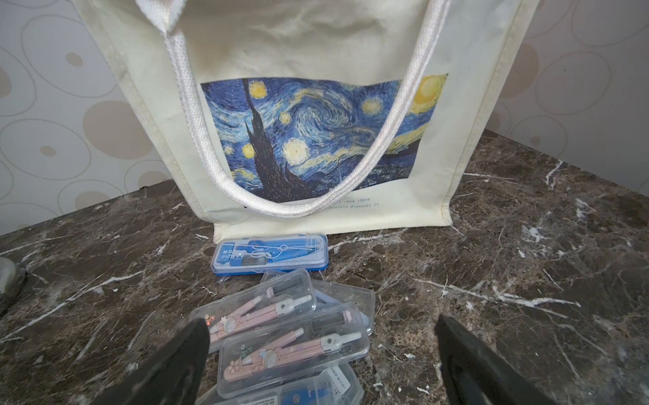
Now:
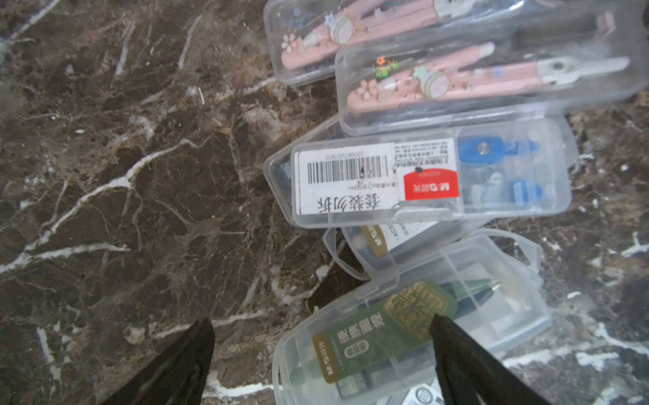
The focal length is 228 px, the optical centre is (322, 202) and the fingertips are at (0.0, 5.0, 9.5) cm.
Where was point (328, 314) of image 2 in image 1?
out of view
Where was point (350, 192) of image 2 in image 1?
out of view
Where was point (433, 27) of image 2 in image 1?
[275, 319]
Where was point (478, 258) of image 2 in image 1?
out of view
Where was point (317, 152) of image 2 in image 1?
out of view
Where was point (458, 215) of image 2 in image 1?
out of view
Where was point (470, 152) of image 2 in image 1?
[289, 402]
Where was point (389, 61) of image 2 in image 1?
[247, 347]
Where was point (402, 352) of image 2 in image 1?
out of view
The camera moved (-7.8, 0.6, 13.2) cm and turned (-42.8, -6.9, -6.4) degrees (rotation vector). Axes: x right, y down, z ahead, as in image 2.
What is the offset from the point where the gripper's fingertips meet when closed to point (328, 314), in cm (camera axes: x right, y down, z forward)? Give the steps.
Match in image 1: out of view, so can't triangulate
Depth ≈ 12.2 cm
Right of the camera ≈ 0.3 cm
Down from the camera ≈ 5.7 cm
Offset = (right, down, depth) - fingertips = (0.3, 5.7, 12.2) - (0.0, 5.0, 9.5) = (0.3, 0.7, 2.7) cm
Would the fingertips close on that exact spot? no
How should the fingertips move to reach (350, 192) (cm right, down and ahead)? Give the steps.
Match in image 1: out of view, so can't triangulate
Depth ≈ 10.9 cm
Right of the camera = (x - centre x) × depth / focal length = (350 - 322) × 10.9 / 228 = 1.3 cm
Down from the camera = (y - centre y) × depth / focal length = (192 - 202) × 10.9 / 228 = -0.5 cm
Offset = (right, down, depth) - fingertips = (1.3, -0.5, 10.9) - (0.0, 5.0, 9.5) = (1.3, -5.5, 1.4) cm
Would the fingertips close on that exact spot? no
